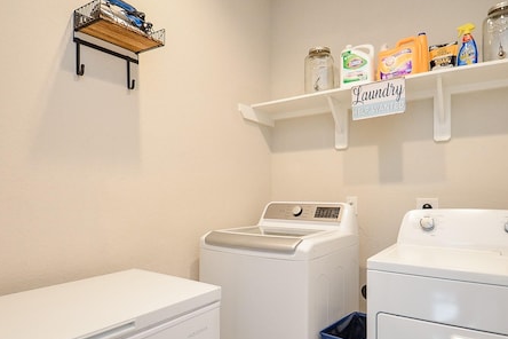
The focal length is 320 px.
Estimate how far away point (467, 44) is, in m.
1.503
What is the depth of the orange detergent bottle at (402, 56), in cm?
160.3
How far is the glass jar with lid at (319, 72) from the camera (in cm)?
191.1
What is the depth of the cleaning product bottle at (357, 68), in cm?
172.0
